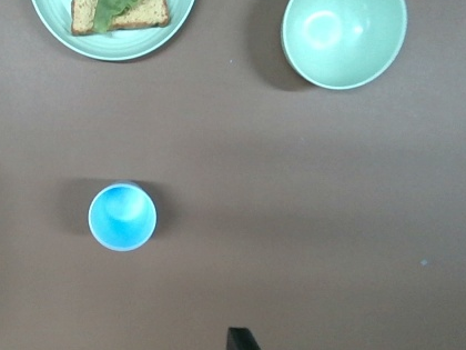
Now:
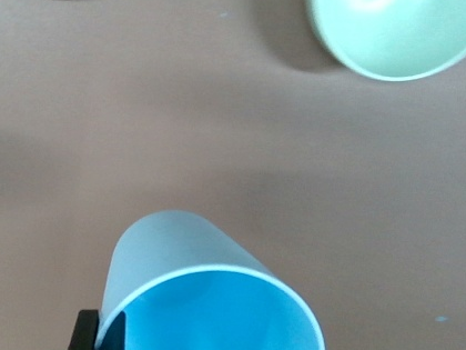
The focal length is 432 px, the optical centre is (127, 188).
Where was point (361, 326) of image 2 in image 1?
[362, 272]
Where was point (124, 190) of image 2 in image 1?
[177, 184]
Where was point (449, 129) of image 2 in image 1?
[396, 119]
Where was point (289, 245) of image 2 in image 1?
[297, 213]
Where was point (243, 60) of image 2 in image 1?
[247, 88]
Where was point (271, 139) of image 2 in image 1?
[273, 138]
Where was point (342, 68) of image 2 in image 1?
[313, 86]
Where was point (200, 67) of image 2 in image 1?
[219, 96]
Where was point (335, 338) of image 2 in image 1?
[345, 284]
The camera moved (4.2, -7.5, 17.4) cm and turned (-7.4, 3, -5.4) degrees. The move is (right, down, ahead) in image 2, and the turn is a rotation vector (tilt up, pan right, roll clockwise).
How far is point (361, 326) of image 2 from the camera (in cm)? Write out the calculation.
Same point in image 1: (362, 272)
Lens distortion: small
With the camera's turn undone = (362, 272) rotated by (7.4, -3, 5.4) degrees = (323, 233)
Parallax in y = 233 - 326 = -93 px
Pixels from centre = 233 - 188 = 45 px
Depth = (focal length · move down - pixels from centre · move ahead) / parallax = (432 · (-7.5) - 45 · 17.4) / (-93) = (-3240 - 783) / (-93) = -4023 / (-93) = 43.3 cm
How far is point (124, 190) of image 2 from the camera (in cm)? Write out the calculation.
Same point in image 1: (177, 184)
Lens distortion: small
With the camera's turn undone = (177, 184) rotated by (7.4, -3, 5.4) degrees = (157, 132)
Parallax in y = 132 - 190 = -58 px
Pixels from centre = 132 - 188 = -56 px
Depth = (focal length · move down - pixels from centre · move ahead) / parallax = (432 · (-7.5) - (-56) · 17.4) / (-58) = (-3240 - (-974.4)) / (-58) = -2265.6 / (-58) = 39.1 cm
